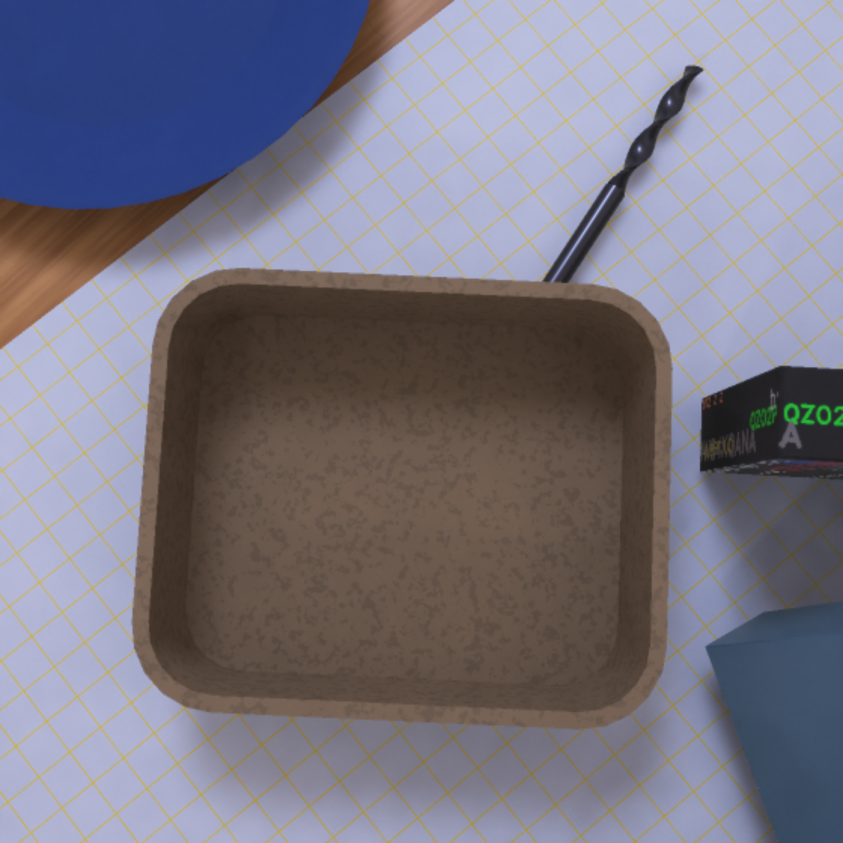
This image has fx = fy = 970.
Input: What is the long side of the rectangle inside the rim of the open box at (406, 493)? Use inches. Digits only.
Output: 5.5
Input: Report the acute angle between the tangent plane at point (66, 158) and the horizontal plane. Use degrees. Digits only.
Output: 27
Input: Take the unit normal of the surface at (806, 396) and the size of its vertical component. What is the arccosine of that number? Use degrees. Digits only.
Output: 0
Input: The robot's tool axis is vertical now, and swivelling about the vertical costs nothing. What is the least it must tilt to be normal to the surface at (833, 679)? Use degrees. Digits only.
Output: 56
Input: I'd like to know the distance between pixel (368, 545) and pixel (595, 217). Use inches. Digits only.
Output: 5.2
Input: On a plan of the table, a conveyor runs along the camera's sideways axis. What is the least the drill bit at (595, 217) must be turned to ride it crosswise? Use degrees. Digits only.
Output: 30
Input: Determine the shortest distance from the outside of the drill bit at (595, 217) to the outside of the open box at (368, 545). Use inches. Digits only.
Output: 0.3
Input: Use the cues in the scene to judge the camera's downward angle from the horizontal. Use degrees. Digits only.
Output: 84
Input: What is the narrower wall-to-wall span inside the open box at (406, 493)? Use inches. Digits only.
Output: 4.6
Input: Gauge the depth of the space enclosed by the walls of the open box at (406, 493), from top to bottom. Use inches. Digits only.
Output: 1.7
